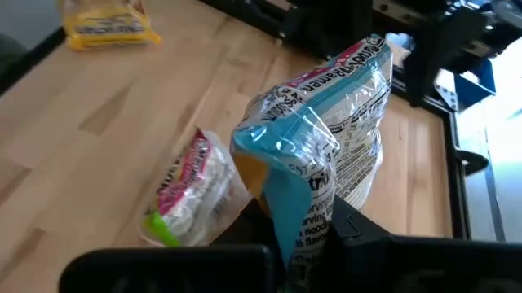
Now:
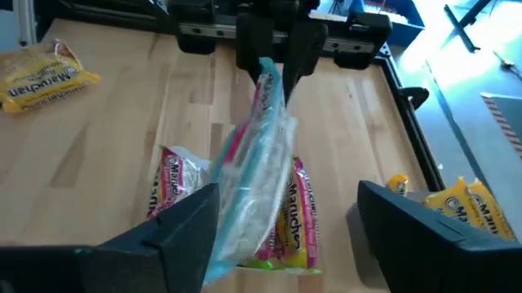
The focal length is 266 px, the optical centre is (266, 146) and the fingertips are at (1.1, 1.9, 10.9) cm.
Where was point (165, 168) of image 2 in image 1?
[191, 150]
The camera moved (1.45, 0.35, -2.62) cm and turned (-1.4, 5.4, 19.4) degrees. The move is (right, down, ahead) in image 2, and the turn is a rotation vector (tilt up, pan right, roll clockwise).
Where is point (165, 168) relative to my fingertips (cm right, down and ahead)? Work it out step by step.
Match in image 1: (191, 150)
Lens distortion: small
With the camera's turn undone = (191, 150) rotated by (1.4, -5.4, -19.4) degrees = (168, 173)
Shift in y = 173 − 168 = 5 px, too small to triangulate
Estimated depth ≈ 30.7 cm
Right of the camera ≈ -11.8 cm
Down from the camera ≈ 2.6 cm
From the fingertips = (right, down, depth) − fingertips = (-11.8, 2.6, 30.7) − (1.1, 1.9, 10.9) = (-12.9, 0.7, 19.8) cm
Between the fingers? no
